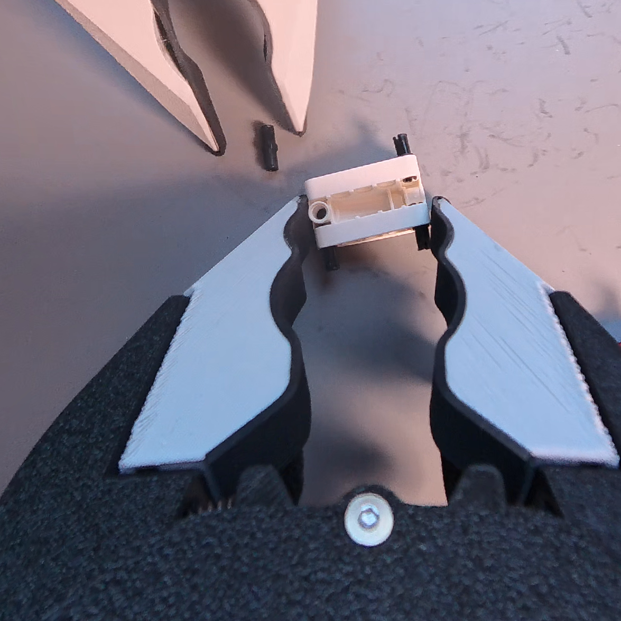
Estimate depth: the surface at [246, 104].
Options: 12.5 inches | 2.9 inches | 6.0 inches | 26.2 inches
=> 6.0 inches
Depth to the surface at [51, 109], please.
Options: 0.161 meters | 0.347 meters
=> 0.161 meters
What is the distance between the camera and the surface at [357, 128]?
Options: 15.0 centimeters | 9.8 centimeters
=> 15.0 centimeters
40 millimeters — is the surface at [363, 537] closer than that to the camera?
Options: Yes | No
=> No
